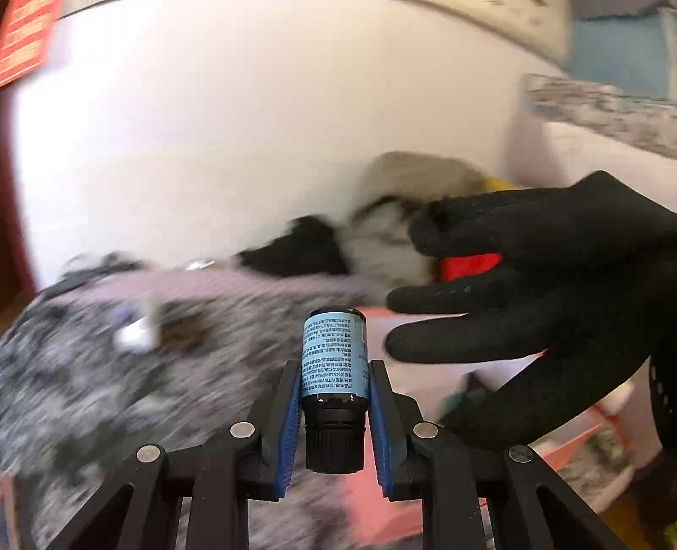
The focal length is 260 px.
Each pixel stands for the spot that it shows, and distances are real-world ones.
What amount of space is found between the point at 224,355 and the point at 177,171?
0.56 metres

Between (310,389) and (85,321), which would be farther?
(85,321)

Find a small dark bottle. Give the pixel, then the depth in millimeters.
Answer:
(334, 372), 100 millimeters

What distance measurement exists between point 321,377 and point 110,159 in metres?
0.94

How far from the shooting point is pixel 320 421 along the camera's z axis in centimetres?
9.5

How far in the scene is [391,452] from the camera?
69mm

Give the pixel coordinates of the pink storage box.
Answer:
[377,507]

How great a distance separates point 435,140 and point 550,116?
433 millimetres

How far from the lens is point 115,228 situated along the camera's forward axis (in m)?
0.72

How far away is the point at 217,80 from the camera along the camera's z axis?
1.994 feet

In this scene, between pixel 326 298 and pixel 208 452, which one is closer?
pixel 208 452

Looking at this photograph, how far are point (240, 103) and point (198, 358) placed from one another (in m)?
0.67

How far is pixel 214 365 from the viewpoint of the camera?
50.4cm

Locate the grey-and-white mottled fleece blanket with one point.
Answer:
(85, 372)

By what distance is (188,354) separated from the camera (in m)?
0.51

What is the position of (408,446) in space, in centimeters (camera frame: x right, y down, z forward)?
(2.3, 4.8, 7.2)

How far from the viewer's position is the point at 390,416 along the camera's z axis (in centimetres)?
8.2

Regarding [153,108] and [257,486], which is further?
[153,108]

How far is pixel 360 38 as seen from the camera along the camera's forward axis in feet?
2.04

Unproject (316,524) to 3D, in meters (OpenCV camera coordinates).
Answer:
(-0.019, 0.309, 0.272)
